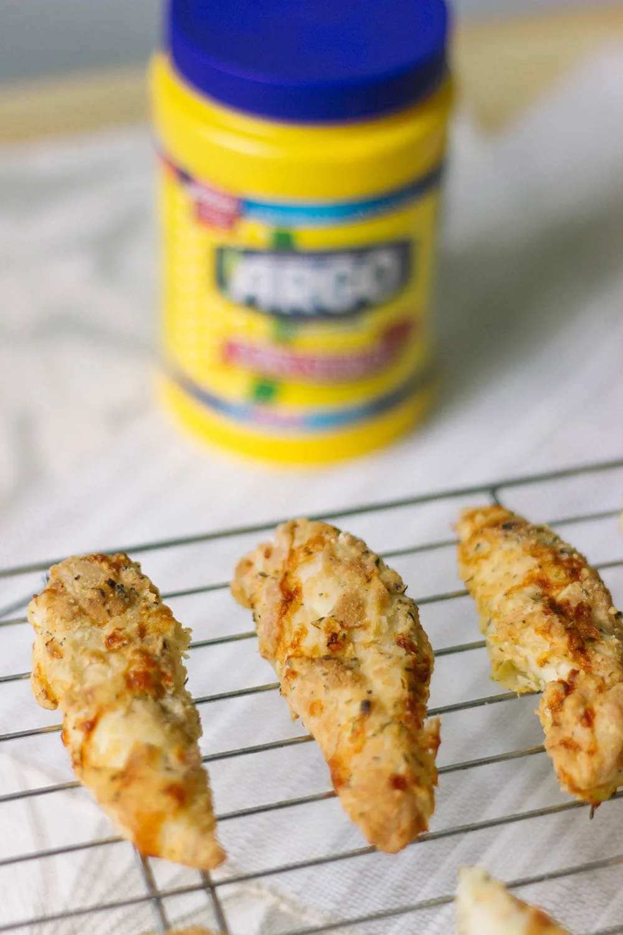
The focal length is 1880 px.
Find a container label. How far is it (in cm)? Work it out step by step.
Position in the image: (296, 304)
Edge pixels: (166, 297), (427, 311)
Size in pixels = √((427 - 166)² + (311 - 297)²) = 261 px
Actual size ≈ 7.9 cm
Distance = focal length · actual size / size in pixels = 1880 · 7.9 / 261 = 56.9 cm
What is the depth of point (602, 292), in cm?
66.1
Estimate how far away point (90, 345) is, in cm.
63.4
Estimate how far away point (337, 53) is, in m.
0.529
